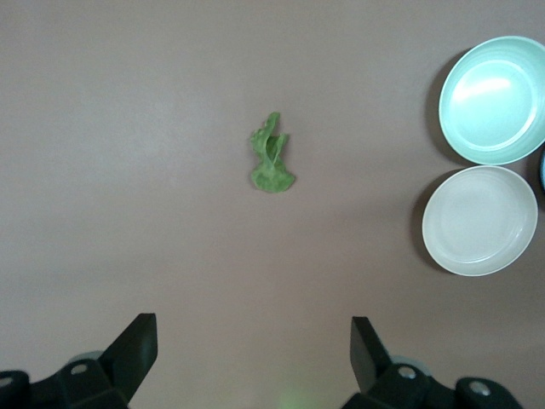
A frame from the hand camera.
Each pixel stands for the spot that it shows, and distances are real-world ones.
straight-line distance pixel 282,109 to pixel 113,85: 28.4 centimetres
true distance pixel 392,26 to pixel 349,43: 7.2 centimetres
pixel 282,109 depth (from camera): 55.5 centimetres
